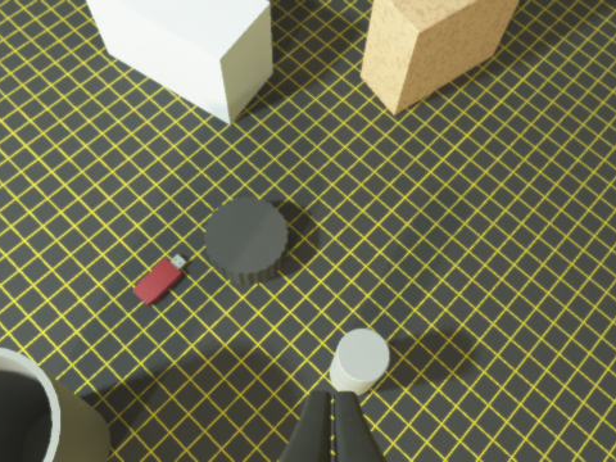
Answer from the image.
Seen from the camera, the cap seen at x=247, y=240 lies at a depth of 35.2 centimeters.
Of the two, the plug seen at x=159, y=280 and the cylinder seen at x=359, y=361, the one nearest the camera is the cylinder.
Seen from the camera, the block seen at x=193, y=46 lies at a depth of 35.0 centimeters.
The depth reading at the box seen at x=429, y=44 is 35.7 centimeters.
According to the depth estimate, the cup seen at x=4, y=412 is 29.8 centimeters from the camera.
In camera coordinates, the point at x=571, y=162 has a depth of 40.5 centimeters.
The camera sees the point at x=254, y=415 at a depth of 33.7 centimeters.
